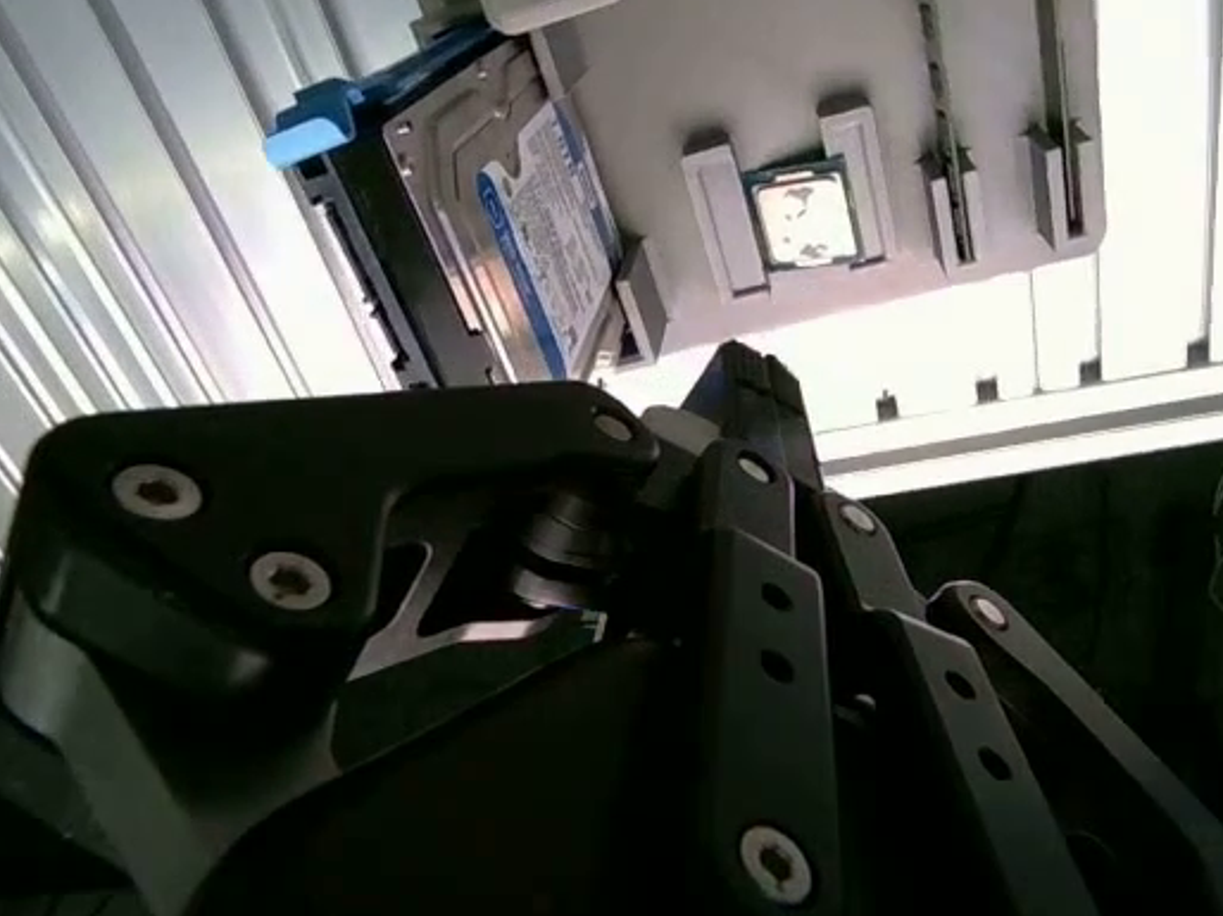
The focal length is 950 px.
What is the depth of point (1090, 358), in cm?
36.6
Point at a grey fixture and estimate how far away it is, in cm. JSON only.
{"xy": [876, 46], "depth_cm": 30.2}
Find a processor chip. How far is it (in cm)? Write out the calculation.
Position in the image: (800, 215)
Edge pixels: (793, 165), (815, 268)
Size in pixels = sqrt((815 - 793)**2 + (268 - 165)**2) = 105 px
Real size ~ 3.6 cm
Distance from the camera = focal length * real size / size in pixels = 950 * 3.6 / 105 = 32.6 cm
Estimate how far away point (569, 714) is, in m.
0.080
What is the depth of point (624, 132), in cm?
32.1
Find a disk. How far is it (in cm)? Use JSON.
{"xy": [550, 215], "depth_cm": 26.7}
